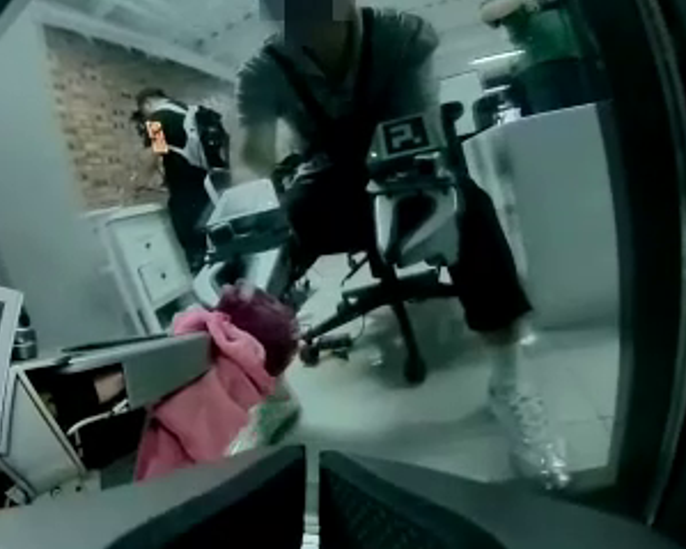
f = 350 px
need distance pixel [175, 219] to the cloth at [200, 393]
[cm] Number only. 196.1
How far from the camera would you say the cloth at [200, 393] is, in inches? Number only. 8.2
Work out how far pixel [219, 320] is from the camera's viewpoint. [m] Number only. 0.232
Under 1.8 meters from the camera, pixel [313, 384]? yes
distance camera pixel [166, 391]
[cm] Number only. 18.5
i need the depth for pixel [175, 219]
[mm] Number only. 1902
